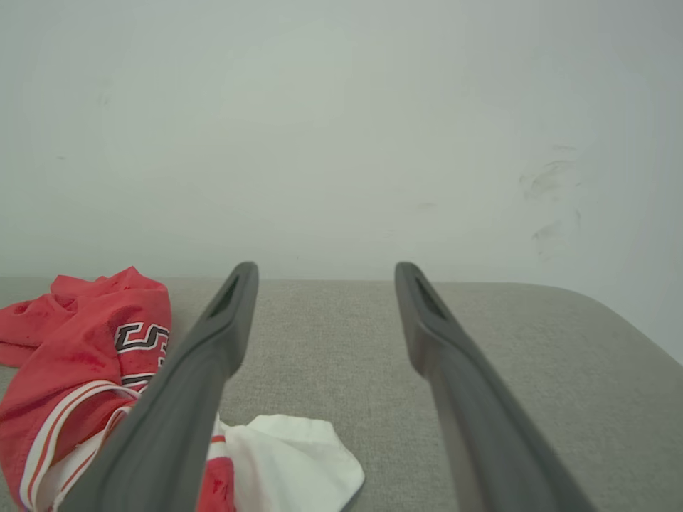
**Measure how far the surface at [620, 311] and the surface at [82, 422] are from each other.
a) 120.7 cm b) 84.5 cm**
b)

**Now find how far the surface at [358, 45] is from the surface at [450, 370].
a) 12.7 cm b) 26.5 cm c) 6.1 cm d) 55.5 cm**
d)

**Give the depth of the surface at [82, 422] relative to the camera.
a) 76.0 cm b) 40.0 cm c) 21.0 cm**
c)

